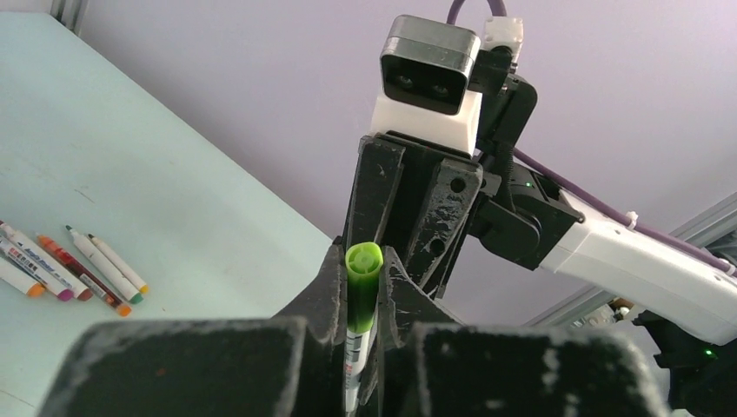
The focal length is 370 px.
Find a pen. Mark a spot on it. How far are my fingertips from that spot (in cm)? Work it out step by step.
Where the fingertips would meet: pixel (364, 253), depth ≈ 14.9 cm
Pen: pixel (55, 249), depth ≈ 36.4 cm
Ahead = object depth - fingertip depth = 36.4 - 14.9 = 21.5 cm
Right of the fingertips ≈ -30.9 cm
Down from the fingertips ≈ 2.2 cm
Distance = √(ahead² + right² + down²) = √(21.5² + (-30.9)² + 2.2²) = 37.7 cm
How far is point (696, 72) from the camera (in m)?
0.518
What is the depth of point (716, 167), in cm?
56.3
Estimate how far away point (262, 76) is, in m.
0.632
